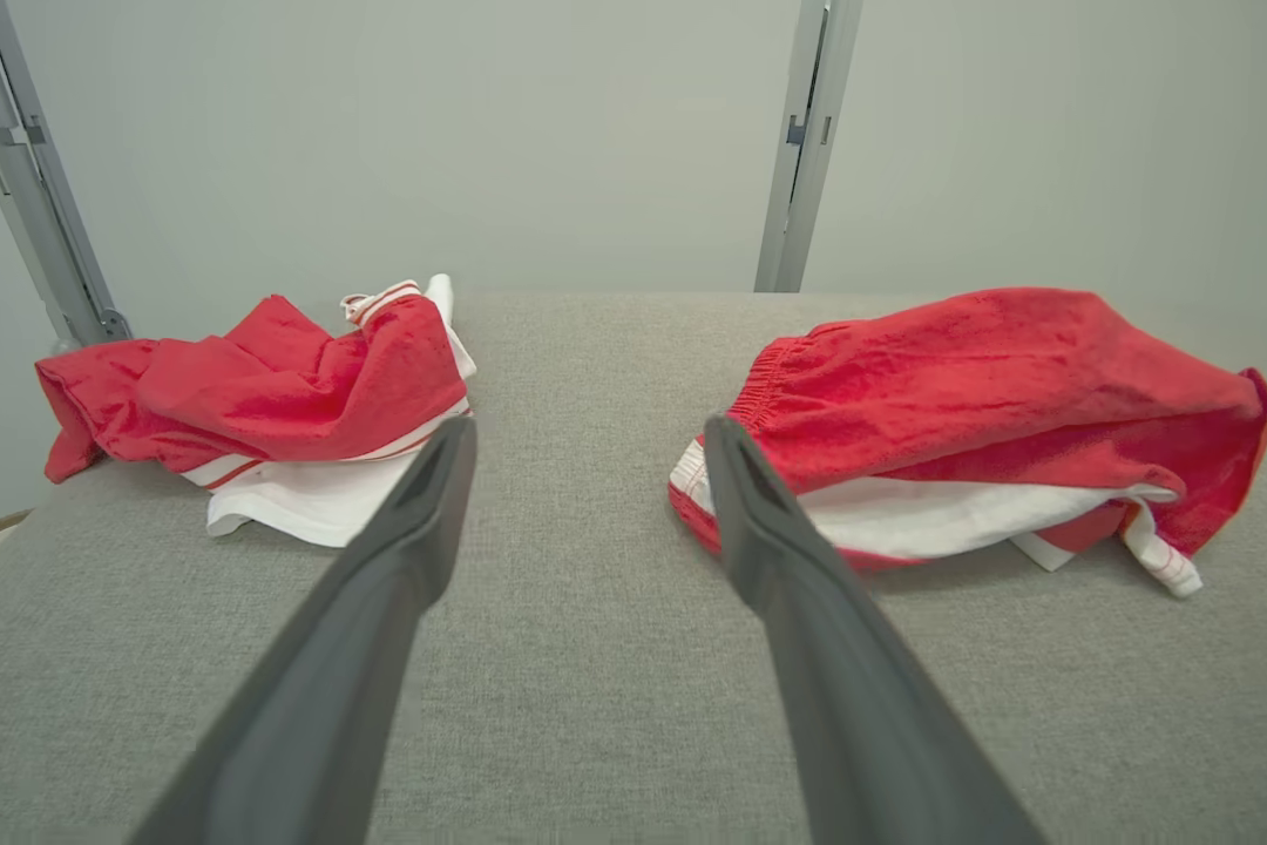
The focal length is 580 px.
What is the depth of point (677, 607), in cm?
24.3
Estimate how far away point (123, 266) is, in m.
0.814
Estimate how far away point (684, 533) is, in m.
0.274
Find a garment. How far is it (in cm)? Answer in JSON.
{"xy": [975, 420], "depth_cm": 22.0}
